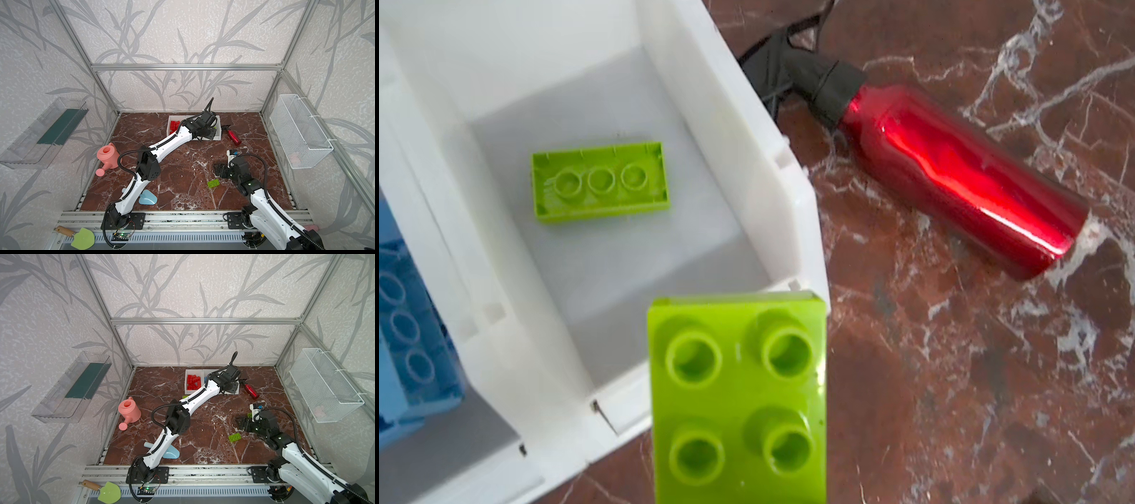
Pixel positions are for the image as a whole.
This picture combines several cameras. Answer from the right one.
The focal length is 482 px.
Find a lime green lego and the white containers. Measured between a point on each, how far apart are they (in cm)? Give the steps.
Lime green lego: pixel (738, 432), depth ≈ 8.4 cm
White containers: pixel (772, 141), depth ≈ 18.0 cm
Difference in the image plane ≈ 7.2 cm
Depth difference = 18.0 − 8.4 = 9.6 cm
Straight-line distance = √(difference in the image plane² + depth difference²) = √(7.2² + 9.6²) = 12.0 cm
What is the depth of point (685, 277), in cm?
24.2
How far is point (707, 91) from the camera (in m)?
0.204
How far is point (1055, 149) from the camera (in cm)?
28.4
